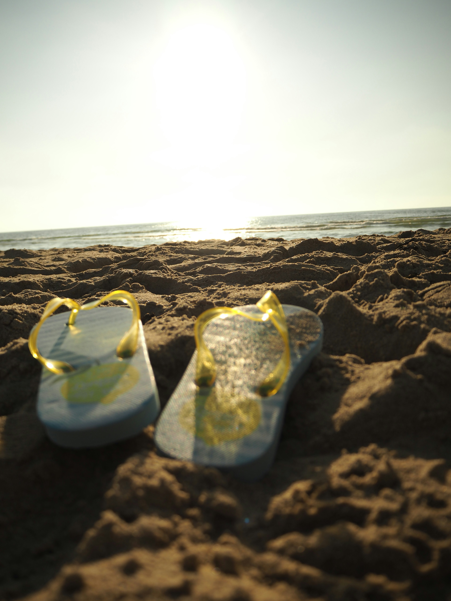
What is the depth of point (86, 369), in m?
0.30
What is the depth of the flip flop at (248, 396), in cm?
29.6
